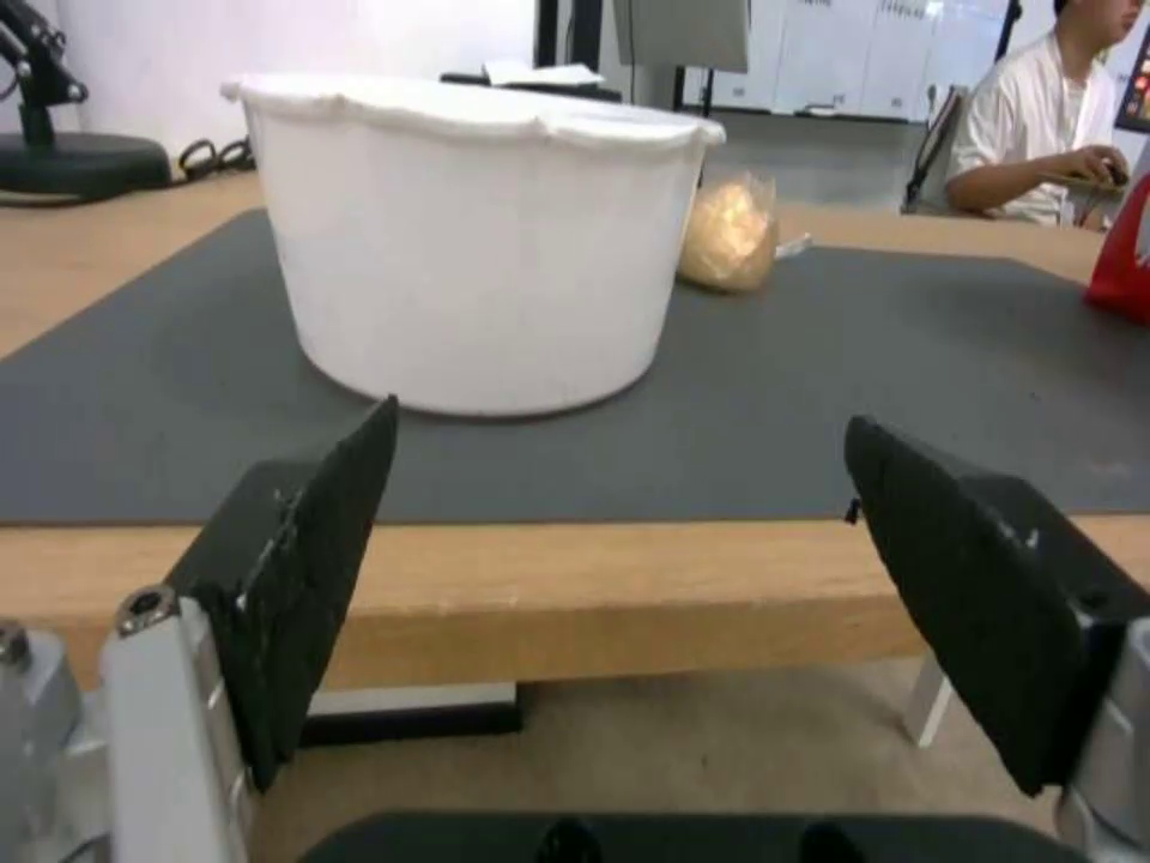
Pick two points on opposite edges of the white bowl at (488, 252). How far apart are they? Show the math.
Actual size ≈ 18.3 cm
Endpoints: (274, 229), (674, 273)
Apparent size = sqrt((674 - 274)^2 + (273 - 229)^2) = 402 px
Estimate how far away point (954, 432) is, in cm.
30.7
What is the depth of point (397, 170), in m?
0.211
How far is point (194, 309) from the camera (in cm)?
33.7
